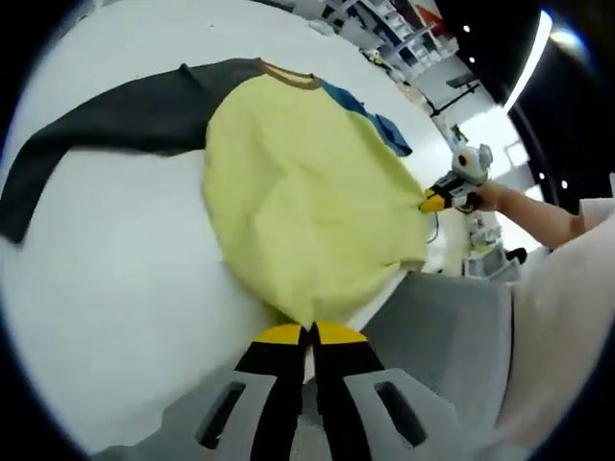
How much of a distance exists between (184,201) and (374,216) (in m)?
0.21

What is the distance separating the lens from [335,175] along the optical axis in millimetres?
233

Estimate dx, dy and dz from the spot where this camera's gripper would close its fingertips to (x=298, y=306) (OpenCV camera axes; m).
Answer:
(-0.006, -0.003, -0.005)

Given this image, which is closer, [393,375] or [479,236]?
[393,375]

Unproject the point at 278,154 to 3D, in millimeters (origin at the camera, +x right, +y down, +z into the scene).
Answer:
(-33, -74, 188)

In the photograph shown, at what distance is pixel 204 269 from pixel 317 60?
1.828 feet

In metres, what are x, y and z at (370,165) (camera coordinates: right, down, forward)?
(0.092, -0.101, 0.301)

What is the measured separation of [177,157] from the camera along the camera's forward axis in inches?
5.59

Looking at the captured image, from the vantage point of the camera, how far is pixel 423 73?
3.45 metres

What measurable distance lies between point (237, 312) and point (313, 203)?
11.8 centimetres

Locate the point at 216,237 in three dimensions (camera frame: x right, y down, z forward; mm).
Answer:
(-73, 6, 146)

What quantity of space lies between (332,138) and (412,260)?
207 millimetres

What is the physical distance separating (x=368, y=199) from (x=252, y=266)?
17.7 centimetres

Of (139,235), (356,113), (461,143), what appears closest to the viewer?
(139,235)

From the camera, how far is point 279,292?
0.396ft

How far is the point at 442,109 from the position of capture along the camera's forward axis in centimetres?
155.6

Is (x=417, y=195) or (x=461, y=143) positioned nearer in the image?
(x=417, y=195)

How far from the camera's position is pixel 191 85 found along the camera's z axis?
0.16 metres

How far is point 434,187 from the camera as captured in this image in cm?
34.7

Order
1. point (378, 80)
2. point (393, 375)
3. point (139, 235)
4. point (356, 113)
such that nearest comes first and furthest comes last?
point (393, 375) < point (139, 235) < point (356, 113) < point (378, 80)

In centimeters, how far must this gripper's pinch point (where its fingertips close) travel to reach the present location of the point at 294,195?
9.9

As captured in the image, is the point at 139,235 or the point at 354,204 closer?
the point at 139,235

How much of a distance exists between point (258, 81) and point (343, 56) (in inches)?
25.05

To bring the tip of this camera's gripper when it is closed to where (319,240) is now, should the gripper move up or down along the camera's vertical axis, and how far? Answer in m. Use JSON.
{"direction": "up", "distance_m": 0.041}

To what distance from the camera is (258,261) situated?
132 millimetres

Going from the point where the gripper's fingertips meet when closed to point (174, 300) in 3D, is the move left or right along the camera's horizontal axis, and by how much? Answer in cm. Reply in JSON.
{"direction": "left", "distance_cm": 9.2}

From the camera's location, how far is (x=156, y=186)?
0.411 feet
